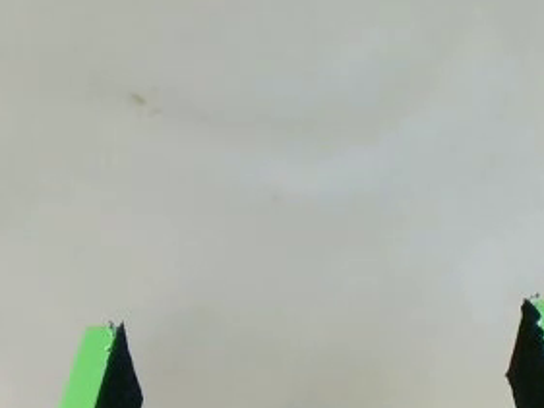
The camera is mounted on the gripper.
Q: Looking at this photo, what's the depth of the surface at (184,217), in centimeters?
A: The estimated depth of the surface at (184,217) from the camera is 37.3 cm.
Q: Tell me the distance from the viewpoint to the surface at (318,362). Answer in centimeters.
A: The camera is separated from the surface at (318,362) by 36.4 cm.
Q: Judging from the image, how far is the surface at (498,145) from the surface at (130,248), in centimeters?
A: A straight line from the surface at (498,145) to the surface at (130,248) would be 20.7 cm long.
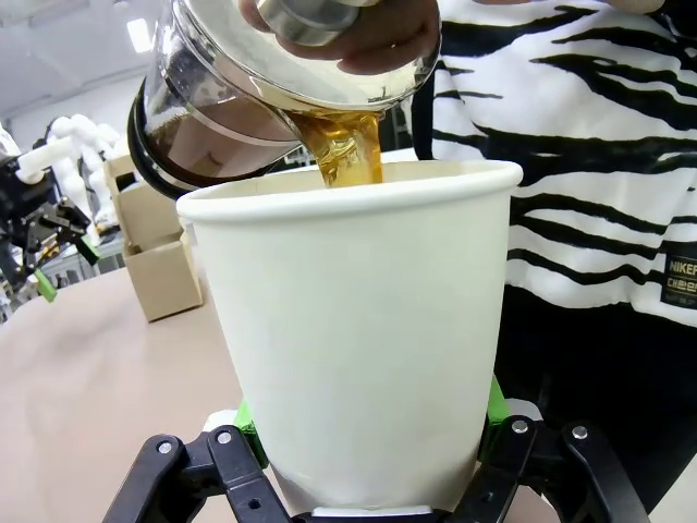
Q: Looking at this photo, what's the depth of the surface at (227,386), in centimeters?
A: The estimated depth of the surface at (227,386) from the camera is 33.2 cm.
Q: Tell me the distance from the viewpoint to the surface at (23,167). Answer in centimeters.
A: The camera is separated from the surface at (23,167) by 31.9 cm.
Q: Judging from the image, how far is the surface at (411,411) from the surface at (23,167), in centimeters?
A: A straight line from the surface at (411,411) to the surface at (23,167) would be 46.4 cm long.
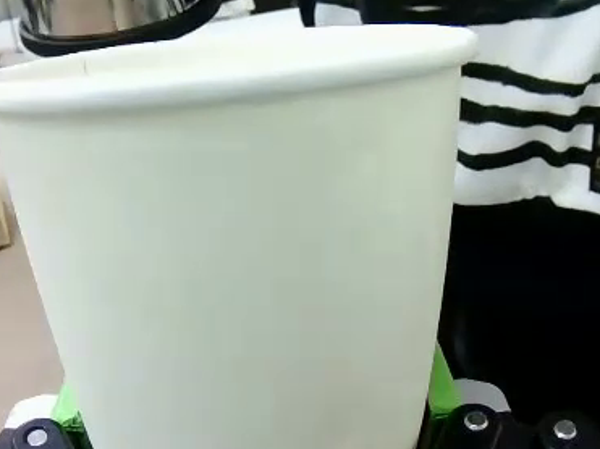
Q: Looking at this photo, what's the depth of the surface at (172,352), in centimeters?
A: The estimated depth of the surface at (172,352) from the camera is 7.3 cm.
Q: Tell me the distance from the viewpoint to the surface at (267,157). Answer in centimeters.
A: The camera is separated from the surface at (267,157) by 6.2 cm.
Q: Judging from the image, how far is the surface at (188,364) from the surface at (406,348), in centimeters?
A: A straight line from the surface at (188,364) to the surface at (406,348) would be 3.3 cm long.
